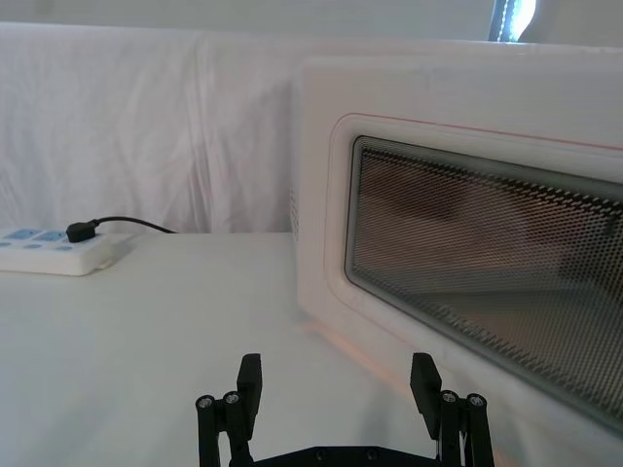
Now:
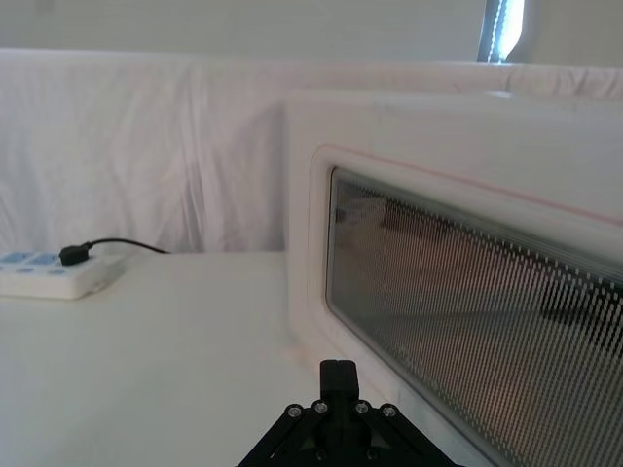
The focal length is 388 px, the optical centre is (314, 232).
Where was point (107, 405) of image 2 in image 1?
[116, 377]
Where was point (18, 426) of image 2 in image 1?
[29, 395]
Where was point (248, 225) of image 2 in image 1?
[255, 206]
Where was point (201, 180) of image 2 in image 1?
[207, 159]
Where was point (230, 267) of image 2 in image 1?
[236, 246]
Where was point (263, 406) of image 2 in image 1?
[272, 380]
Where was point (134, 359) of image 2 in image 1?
[142, 333]
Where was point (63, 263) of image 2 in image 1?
[70, 240]
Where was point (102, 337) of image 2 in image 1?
[110, 312]
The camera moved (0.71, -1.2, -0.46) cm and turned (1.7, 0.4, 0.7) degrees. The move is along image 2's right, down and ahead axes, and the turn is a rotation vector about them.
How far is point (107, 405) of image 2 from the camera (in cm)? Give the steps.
Match in image 1: (116, 377)
Lens distortion: small
Without the rotation = (116, 377) rotated by (-1.7, -0.4, -0.7) degrees = (112, 393)
Shift in y = 393 − 405 = -12 px
Pixels from centre = 393 − 232 = 161 px
Depth = (focal length × move down − pixels from centre × move ahead) ÷ shift = (388 × (-1.2) − 161 × (-0.46)) ÷ (-12) = (-465.6 − (-74.06)) ÷ (-12) = -391.54 ÷ (-12) = 32.6 cm
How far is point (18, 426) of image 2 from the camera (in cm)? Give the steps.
Match in image 1: (29, 395)
Lens distortion: small
Without the rotation = (29, 395) rotated by (-1.7, -0.4, -0.7) degrees = (23, 413)
Shift in y = 413 − 426 = -13 px
Pixels from centre = 413 − 232 = 181 px
Depth = (focal length × move down − pixels from centre × move ahead) ÷ shift = (388 × (-1.2) − 181 × (-0.46)) ÷ (-13) = (-465.6 − (-83.26)) ÷ (-13) = -382.34 ÷ (-13) = 29.4 cm
